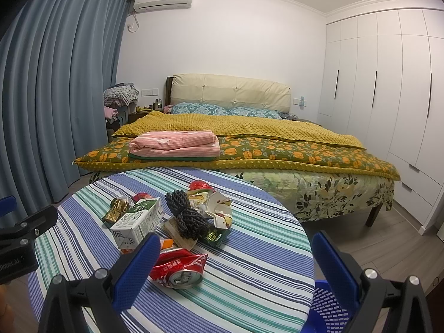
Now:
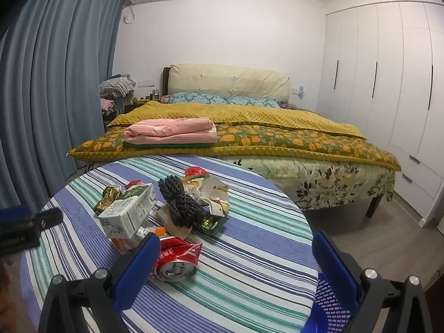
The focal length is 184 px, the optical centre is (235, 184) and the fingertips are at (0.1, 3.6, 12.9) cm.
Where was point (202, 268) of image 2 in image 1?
[207, 277]
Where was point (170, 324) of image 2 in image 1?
[177, 327]
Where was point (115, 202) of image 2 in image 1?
[126, 215]
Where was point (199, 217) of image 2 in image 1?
[204, 230]
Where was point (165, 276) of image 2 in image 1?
[173, 284]
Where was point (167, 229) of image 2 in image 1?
[174, 241]
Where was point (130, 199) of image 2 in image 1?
[140, 212]
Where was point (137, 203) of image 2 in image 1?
[147, 217]
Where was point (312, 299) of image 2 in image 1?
[309, 306]
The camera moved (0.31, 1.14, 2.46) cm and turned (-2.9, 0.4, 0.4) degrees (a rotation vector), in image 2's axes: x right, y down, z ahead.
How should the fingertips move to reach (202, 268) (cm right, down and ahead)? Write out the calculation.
Same point in image 1: (207, 277)
Lens distortion: too large to triangulate
Depth: about 26.0 cm
Right of the camera: about -5.1 cm
Down from the camera: about 13.0 cm
Offset = (right, down, depth) - fingertips = (-5.1, 13.0, 26.0) - (0.1, 3.6, 12.9) = (-5.2, 9.4, 13.1) cm
Would closing now pinch that exact spot? no
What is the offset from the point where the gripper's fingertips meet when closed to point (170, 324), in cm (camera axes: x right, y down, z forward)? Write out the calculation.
Same point in image 1: (177, 327)
Lens distortion: too large to triangulate
Depth: about 17.2 cm
Right of the camera: about -8.3 cm
Down from the camera: about 17.8 cm
Offset = (right, down, depth) - fingertips = (-8.3, 17.8, 17.2) - (0.1, 3.6, 12.9) = (-8.4, 14.2, 4.3) cm
Would closing now pinch that exact spot? no
